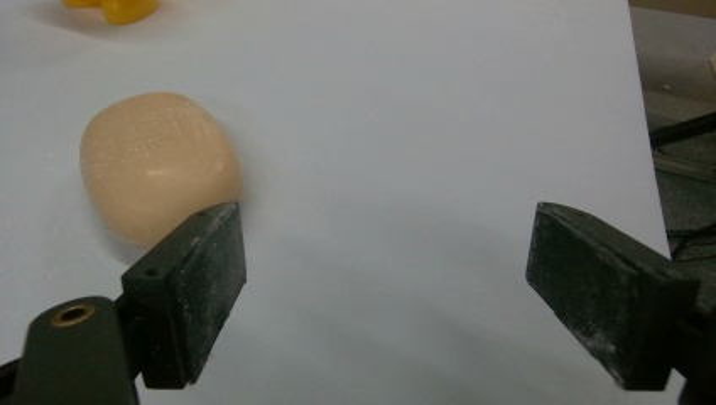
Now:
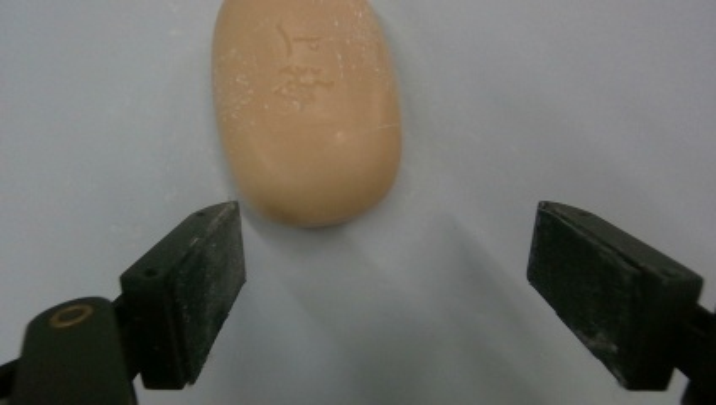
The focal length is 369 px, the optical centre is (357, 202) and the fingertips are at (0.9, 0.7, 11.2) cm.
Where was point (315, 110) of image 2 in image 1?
[162, 152]
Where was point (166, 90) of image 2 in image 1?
[45, 205]
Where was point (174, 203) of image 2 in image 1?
[57, 277]
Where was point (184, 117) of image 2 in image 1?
[63, 216]
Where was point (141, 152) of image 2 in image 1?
[21, 252]
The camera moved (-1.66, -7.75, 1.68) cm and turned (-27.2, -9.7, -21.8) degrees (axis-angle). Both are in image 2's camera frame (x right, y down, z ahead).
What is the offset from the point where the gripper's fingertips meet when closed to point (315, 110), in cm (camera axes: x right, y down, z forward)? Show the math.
In image 1: (162, 152)
Lens distortion: small
With the camera's turn undone = (162, 152) rotated by (27.2, 9.7, 21.8) degrees = (272, -116)
Disparity in y = -116 - 110 = -226 px
Pixels from centre = -116 - 202 = -318 px
Depth = (focal length * move down - pixels from centre * move ahead) / disparity = (369 * (-7.75) - (-318) * 1.68) / (-226) = (-2859.75 - (-534.24)) / (-226) = -2325.51 / (-226) = 10.3 cm
Right of the camera = (x - centre x) * depth / focal length = (315 - 357) * 10.3 / 369 = -1.2 cm
Down from the camera = (y - centre y) * depth / focal length = (110 - 202) * 10.3 / 369 = -2.6 cm
Offset = (right, down, depth) - fingertips = (-1.2, -2.6, 10.3) - (0.9, 0.7, 11.2) = (-2.1, -3.3, -0.9) cm
Between the fingers? no
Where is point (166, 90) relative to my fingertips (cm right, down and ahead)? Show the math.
In image 1: (45, 205)
Lens distortion: small
With the camera's turn undone = (45, 205) rotated by (27.2, 9.7, 21.8) degrees = (149, -88)
Disparity in y = -88 - 90 = -178 px
Pixels from centre = -88 - 202 = -290 px
Depth = (focal length * move down - pixels from centre * move ahead) / disparity = (369 * (-7.75) - (-290) * 1.68) / (-178) = (-2859.75 - (-487.2)) / (-178) = -2372.55 / (-178) = 13.3 cm
Right of the camera = (x - centre x) * depth / focal length = (166 - 357) * 13.3 / 369 = -6.9 cm
Down from the camera = (y - centre y) * depth / focal length = (90 - 202) * 13.3 / 369 = -4.0 cm
Offset = (right, down, depth) - fingertips = (-6.9, -4.0, 13.3) - (0.9, 0.7, 11.2) = (-7.8, -4.7, 2.1) cm
Between the fingers? no
